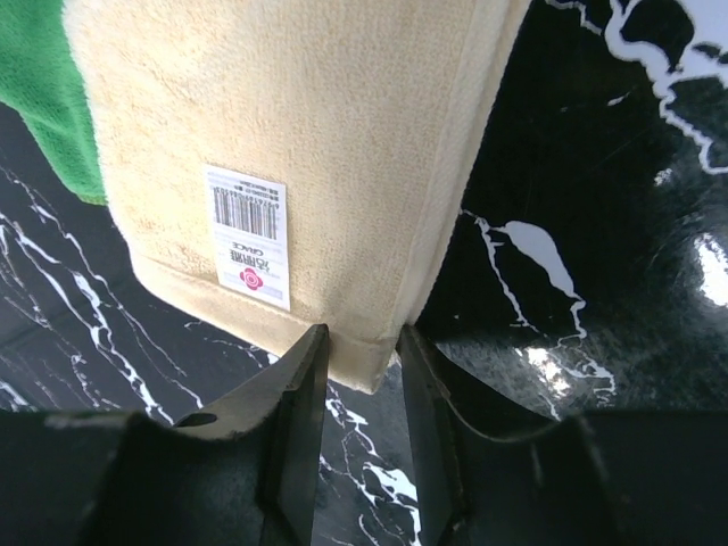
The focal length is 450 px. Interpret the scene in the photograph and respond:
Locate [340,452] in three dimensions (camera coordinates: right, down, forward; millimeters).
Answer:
(-13, 79, 202)

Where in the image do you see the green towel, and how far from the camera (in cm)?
(46, 102), 14.9 cm

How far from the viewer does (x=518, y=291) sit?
0.127m

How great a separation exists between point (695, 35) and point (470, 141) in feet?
0.151

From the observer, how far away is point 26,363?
12.65 inches

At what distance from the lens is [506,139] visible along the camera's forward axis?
4.29 inches

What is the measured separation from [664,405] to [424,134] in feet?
0.330

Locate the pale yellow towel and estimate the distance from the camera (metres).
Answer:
(297, 114), 0.112 metres

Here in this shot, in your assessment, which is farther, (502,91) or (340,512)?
(340,512)

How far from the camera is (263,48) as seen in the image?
108 mm

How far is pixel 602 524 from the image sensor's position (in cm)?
3.0

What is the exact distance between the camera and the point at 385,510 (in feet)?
0.684

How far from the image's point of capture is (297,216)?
5.01 inches

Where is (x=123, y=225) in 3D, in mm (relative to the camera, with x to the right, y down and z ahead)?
(-88, -19, 159)

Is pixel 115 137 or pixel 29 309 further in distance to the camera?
pixel 29 309

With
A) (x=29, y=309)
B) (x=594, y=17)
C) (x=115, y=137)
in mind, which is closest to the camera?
(x=594, y=17)

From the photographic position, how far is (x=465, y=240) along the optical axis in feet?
0.415

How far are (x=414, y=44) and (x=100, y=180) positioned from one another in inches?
5.11
